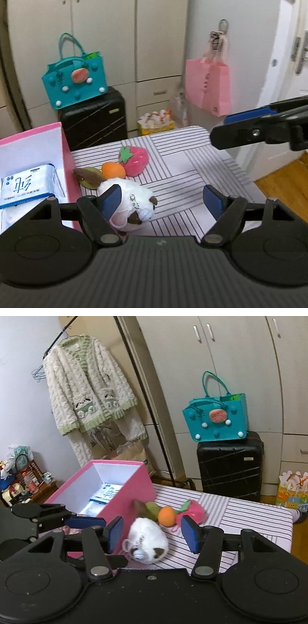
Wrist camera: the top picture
Input: Say how far the pink strawberry toy at (135,161) is from the white fluffy toy at (132,201). Round it.
Output: roughly 4 inches
Input: Say how far the surface at (78,109) is from the round orange toy at (113,170). Round it.
Output: roughly 23 inches
Input: Say how far the surface at (144,138) is from the surface at (302,76). Round it.
Output: roughly 31 inches
Input: Say how far the surface at (206,40) is from the surface at (11,177). Round it.
Output: roughly 41 inches
Input: Say how far the surface at (236,155) is from the surface at (130,244). Round it.
Output: roughly 36 inches
Input: I want to know how far the white fluffy toy at (132,201) is from the camera. Round it.
Output: roughly 9 inches
